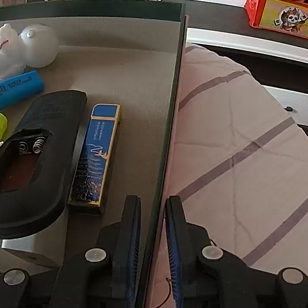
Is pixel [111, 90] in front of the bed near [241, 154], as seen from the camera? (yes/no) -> No.
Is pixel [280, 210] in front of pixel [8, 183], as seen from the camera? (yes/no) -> No.
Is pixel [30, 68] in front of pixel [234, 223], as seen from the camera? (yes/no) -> No.
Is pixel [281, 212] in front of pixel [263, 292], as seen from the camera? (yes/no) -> No.
